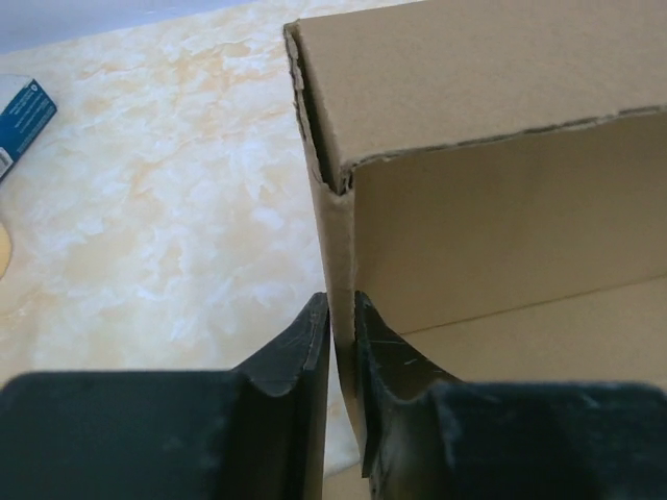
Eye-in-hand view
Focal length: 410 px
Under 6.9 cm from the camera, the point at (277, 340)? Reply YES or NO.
NO
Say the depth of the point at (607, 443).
~3.0 cm
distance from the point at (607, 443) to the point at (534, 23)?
~9.3 cm
